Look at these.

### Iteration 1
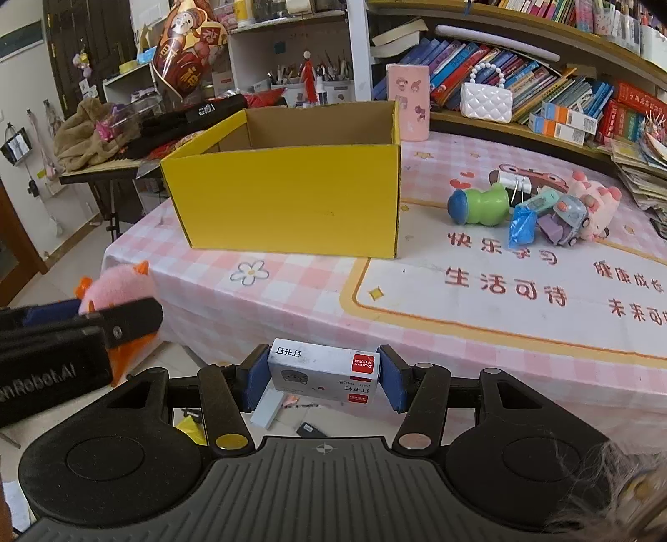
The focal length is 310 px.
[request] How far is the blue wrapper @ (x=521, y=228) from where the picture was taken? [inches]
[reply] 11.4
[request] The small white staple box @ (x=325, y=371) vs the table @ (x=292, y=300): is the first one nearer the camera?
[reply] Yep
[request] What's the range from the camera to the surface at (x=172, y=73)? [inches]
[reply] 26.3
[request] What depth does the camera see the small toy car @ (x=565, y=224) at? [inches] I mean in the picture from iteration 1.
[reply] 10.7

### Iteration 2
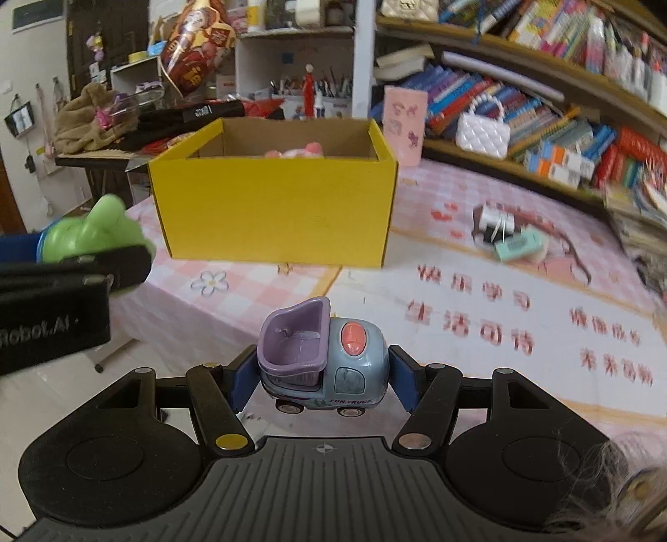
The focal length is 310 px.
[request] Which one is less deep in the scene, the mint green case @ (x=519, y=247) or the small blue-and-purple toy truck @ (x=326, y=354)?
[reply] small blue-and-purple toy truck
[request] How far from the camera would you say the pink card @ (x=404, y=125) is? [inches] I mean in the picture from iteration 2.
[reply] 20.9
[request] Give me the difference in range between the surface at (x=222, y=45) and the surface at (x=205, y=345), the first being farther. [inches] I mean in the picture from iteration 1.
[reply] 12.0
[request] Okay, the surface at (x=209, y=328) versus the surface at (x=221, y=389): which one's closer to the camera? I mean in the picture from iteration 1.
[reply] surface at (x=221, y=389)
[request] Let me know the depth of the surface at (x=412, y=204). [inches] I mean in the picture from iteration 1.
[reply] 15.0
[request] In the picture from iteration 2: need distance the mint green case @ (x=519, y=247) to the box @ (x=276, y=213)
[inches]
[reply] 11.4
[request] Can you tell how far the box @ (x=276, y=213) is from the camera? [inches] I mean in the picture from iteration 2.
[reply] 11.2
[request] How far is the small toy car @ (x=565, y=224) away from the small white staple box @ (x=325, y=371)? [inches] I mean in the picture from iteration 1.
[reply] 13.0
